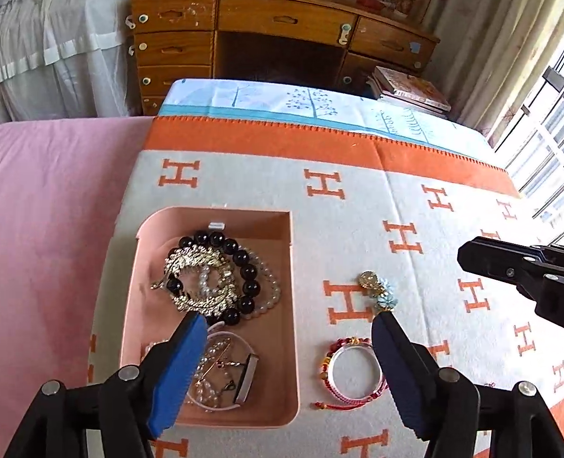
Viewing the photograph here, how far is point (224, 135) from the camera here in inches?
14.64

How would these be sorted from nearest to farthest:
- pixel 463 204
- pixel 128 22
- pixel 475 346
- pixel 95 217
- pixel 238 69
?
1. pixel 475 346
2. pixel 463 204
3. pixel 95 217
4. pixel 128 22
5. pixel 238 69

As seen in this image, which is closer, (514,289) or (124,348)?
(124,348)

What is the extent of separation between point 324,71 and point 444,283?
1189 mm

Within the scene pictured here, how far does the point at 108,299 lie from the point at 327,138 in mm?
343

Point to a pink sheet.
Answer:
(4, 229)

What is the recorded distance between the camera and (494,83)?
1.961ft

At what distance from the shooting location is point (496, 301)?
294 mm

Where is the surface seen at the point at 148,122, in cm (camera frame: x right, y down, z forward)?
(-28.9, -23.2, 55.3)

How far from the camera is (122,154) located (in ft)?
1.622

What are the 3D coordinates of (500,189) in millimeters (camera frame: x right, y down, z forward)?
(409, -80, 429)

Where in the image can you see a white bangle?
(240, 376)

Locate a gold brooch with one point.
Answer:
[200,284]

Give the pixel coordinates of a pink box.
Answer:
(295, 314)

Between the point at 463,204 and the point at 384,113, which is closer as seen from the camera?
the point at 463,204

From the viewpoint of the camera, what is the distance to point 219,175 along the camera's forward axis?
33.2 centimetres

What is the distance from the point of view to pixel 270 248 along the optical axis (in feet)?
0.933

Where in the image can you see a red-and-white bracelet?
[351, 371]

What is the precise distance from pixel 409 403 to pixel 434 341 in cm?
23.2

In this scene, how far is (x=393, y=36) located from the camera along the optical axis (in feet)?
2.813

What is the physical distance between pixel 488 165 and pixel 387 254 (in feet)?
1.221

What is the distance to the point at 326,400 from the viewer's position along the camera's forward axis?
0.704 ft

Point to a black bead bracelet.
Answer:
[248,274]
